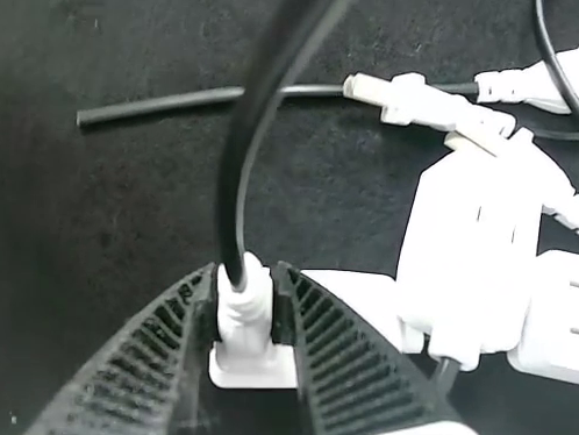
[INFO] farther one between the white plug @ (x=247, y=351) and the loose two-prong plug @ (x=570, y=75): loose two-prong plug
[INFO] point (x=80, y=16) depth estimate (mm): 181
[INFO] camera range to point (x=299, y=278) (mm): 125
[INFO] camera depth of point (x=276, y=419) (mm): 143
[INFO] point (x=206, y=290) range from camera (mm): 117
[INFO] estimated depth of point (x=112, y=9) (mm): 183
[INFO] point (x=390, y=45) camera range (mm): 182
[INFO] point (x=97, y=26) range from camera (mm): 180
